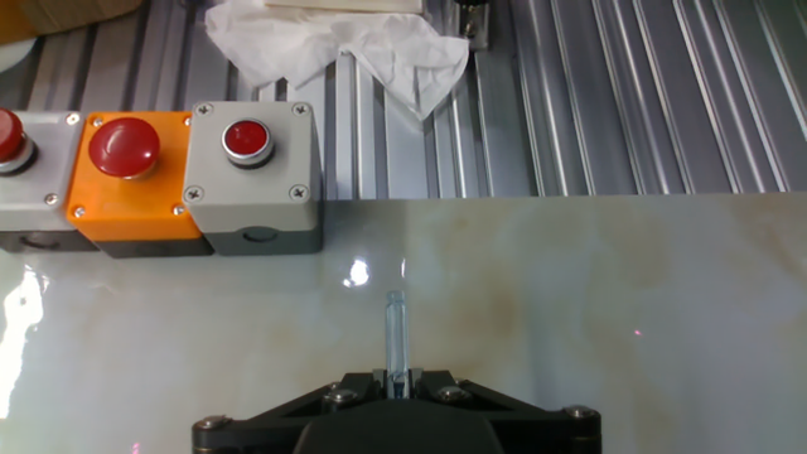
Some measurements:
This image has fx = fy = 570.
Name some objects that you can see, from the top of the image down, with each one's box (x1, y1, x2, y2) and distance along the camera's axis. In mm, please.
1. white tissue: [206, 0, 469, 120]; 478 mm
2. white tissue: [0, 39, 35, 73]; 463 mm
3. gray push button box: [183, 102, 323, 256]; 337 mm
4. orange emergency stop box: [67, 112, 213, 257]; 349 mm
5. gray push button box: [0, 112, 97, 252]; 341 mm

